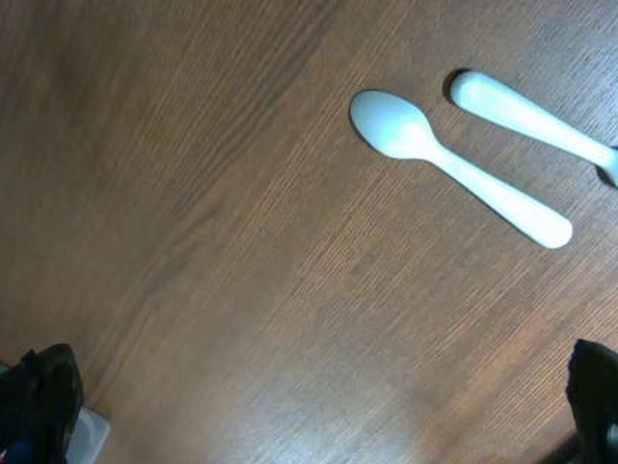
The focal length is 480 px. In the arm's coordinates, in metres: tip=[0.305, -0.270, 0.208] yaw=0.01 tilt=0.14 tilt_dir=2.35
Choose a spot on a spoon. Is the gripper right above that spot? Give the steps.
Spoon: pixel (391, 122)
Spot straight below the gripper: (348, 139)
Error right in the image ≈ 0.025 m
Error up in the image ≈ 0.014 m
Image right, in the arm's axes = (cos(yaw), sin(yaw)) = (cos(0.01), sin(0.01)) = (1.000, 0.010)
Image up, in the arm's axes = (-sin(yaw), cos(yaw)) = (-0.010, 1.000)
Move = error right × image right + error up × image up = 0.025 × (1.000, 0.010) + 0.014 × (-0.010, 1.000) = (0.025, 0.014) m
Goal = tip + move = (0.305, -0.270) + (0.025, 0.014) = (0.330, -0.256) m
Distance to move = √(0.025² + 0.014²) = 0.029 m
Lined up (within 0.02 m)? 0.029 ≥ 0.02, so no
